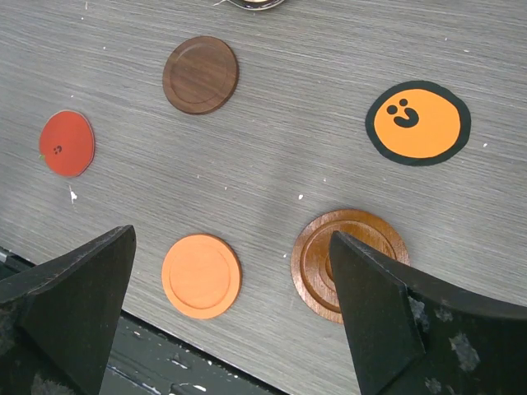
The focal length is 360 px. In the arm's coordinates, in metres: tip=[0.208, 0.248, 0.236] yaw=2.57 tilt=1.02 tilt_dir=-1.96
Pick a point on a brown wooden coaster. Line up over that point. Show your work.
Brown wooden coaster: pixel (201, 70)
Where the gripper would land: (297, 239)
Gap right in the picture ≈ -0.101 m
Gap up in the picture ≈ 0.188 m
Picture right, in the arm's axes = (cos(yaw), sin(yaw)) = (cos(2.57), sin(2.57)) = (-0.841, 0.541)
Picture up, in the arm's axes = (-sin(yaw), cos(yaw)) = (-0.541, -0.841)
Move = gap right * picture right + gap up * picture up = -0.101 * (-0.841, 0.541) + 0.188 * (-0.541, -0.841) = (-0.017, -0.213) m
New position = tip + move = (0.208, 0.248) + (-0.017, -0.213) = (0.191, 0.035) m
Distance to move = sqrt((-0.017)^2 + (-0.213)^2) = 0.214 m
Lined up already (within 0.02 m)? 0.214 >= 0.02, so no
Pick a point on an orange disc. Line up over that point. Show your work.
Orange disc: pixel (201, 271)
Where the gripper would land: (297, 239)
Gap right in the picture ≈ -0.102 m
Gap up in the picture ≈ -0.034 m
Picture right, in the arm's axes = (cos(yaw), sin(yaw)) = (cos(2.57), sin(2.57)) = (-0.841, 0.541)
Picture up, in the arm's axes = (-sin(yaw), cos(yaw)) = (-0.541, -0.841)
Move = gap right * picture right + gap up * picture up = -0.102 * (-0.841, 0.541) + (-0.034) * (-0.541, -0.841) = (0.104, -0.027) m
New position = tip + move = (0.208, 0.248) + (0.104, -0.027) = (0.312, 0.221) m
Distance to move = sqrt(0.104^2 + (-0.027)^2) = 0.107 m
Lined up already (within 0.02 m)? 0.107 >= 0.02, so no
